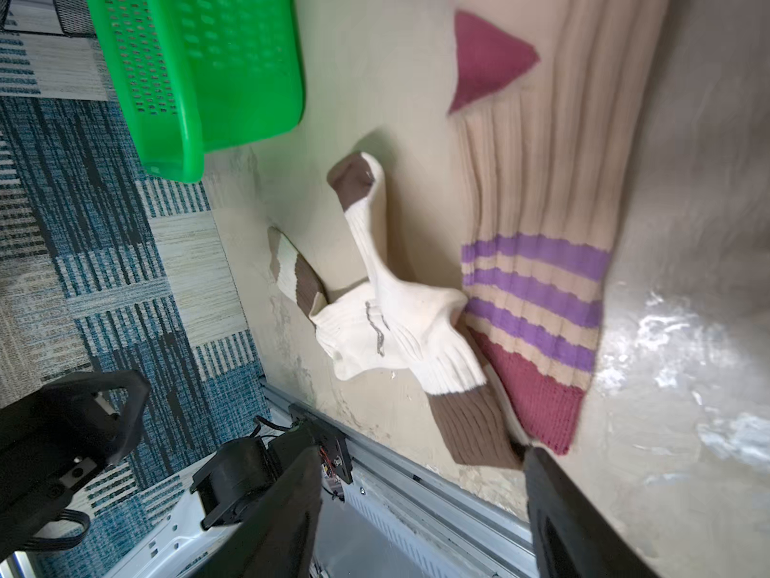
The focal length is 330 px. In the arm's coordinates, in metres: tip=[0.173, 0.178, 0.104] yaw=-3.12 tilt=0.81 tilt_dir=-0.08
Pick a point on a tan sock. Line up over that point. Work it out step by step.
Tan sock: at (541, 175)
Spot straight below the gripper: (566, 347)
Gap right in the image ≈ -0.023 m
Gap up in the image ≈ 0.072 m
Image right, in the arm's axes = (cos(yaw), sin(yaw)) = (cos(-3.12), sin(-3.12)) = (-1.000, -0.022)
Image up, in the arm's axes = (-sin(yaw), cos(yaw)) = (0.022, -1.000)
Move = gap right × image right + gap up × image up = -0.023 × (-1.000, -0.022) + 0.072 × (0.022, -1.000) = (0.025, -0.071) m
Target = tip + move = (0.173, 0.178) + (0.025, -0.071) = (0.198, 0.107) m
Length of the move = √(0.025² + (-0.071)²) = 0.075 m
Lined up before moving (within 0.02 m)? 0.075 ≥ 0.02, so no
